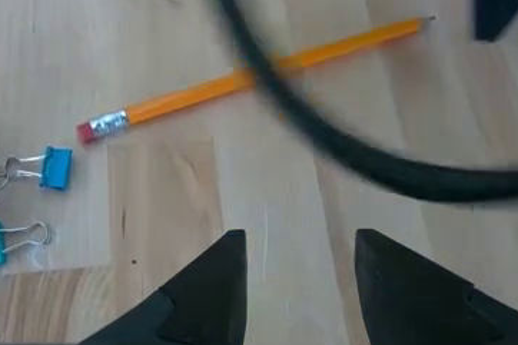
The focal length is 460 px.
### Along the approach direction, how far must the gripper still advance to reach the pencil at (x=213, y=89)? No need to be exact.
The pencil at (x=213, y=89): 109 millimetres.

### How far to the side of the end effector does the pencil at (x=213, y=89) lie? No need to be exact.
31 millimetres left to line up with the pencil at (x=213, y=89).

